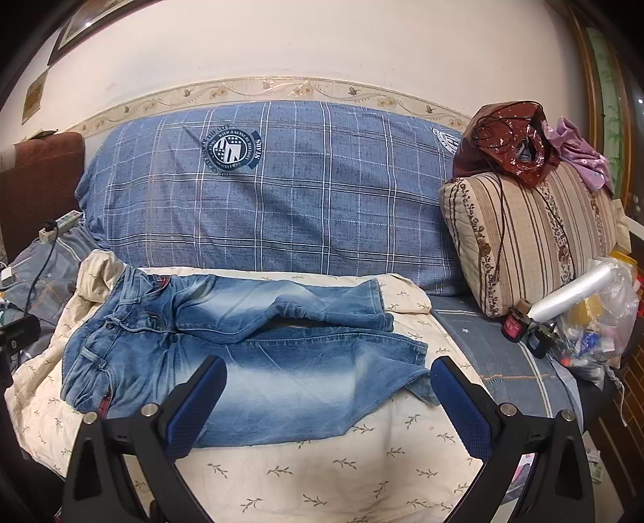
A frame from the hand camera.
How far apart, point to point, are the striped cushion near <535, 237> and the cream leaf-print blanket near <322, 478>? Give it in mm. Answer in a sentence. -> The straight-line distance between the striped cushion near <535, 237> and the cream leaf-print blanket near <322, 478> is 597 millimetres.
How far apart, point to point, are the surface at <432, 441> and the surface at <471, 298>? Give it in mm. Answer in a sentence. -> The straight-line distance between the surface at <432, 441> and the surface at <471, 298> is 473 millimetres.
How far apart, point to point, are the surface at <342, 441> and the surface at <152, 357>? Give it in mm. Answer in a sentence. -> The straight-line distance between the surface at <342, 441> and the surface at <152, 357> is 291 millimetres.
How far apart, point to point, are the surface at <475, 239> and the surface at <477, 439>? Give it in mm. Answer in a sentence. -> The straight-line distance between the surface at <475, 239> and the surface at <477, 439> is 463 millimetres.
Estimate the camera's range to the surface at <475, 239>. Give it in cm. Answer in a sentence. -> The distance from the camera to the surface at <475, 239> is 42.5 centimetres.
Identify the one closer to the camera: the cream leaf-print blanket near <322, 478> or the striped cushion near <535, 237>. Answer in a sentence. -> When the cream leaf-print blanket near <322, 478> and the striped cushion near <535, 237> are compared by distance to the camera, the closer is the cream leaf-print blanket.
